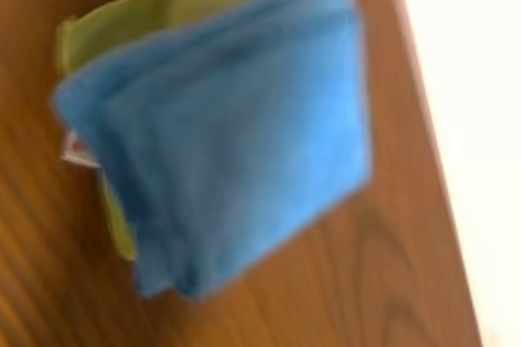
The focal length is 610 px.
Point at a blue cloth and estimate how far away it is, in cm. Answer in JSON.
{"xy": [213, 111], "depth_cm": 26.1}
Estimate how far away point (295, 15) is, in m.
0.279
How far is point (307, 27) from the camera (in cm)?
28.2
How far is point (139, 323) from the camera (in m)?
0.338
